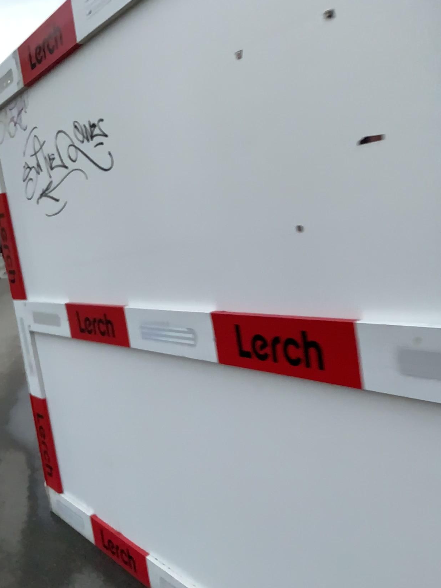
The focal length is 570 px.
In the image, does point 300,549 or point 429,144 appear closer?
point 429,144

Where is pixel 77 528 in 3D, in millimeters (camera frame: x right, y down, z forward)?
(-686, 1125, 2737)

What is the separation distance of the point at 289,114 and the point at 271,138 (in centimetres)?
8

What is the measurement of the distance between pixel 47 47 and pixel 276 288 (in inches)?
52.0

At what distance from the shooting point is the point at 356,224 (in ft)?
3.77

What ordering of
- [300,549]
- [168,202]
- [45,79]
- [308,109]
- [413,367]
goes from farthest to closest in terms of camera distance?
[45,79], [168,202], [300,549], [308,109], [413,367]

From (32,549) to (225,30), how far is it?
2368 mm

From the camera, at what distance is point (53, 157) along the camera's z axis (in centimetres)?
224

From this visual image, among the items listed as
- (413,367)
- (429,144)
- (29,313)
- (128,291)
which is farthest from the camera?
(29,313)

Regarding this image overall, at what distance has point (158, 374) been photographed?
6.27 feet

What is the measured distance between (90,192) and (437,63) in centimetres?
136

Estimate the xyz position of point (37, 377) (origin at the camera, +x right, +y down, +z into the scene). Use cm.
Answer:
(-90, 41, 283)

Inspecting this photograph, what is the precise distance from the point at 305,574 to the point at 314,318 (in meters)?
0.71

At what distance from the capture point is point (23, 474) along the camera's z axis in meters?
3.49

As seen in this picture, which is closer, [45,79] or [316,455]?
[316,455]

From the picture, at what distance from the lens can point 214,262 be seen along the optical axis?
5.07 ft

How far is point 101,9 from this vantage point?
168 cm

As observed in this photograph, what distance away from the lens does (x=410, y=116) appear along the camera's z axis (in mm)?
1018

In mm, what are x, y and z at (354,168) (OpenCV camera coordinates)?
(262, -246, 1128)

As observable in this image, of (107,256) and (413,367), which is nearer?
(413,367)

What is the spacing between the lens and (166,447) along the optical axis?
197 cm

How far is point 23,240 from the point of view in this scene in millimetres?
2704

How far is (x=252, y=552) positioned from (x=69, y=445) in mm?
1334
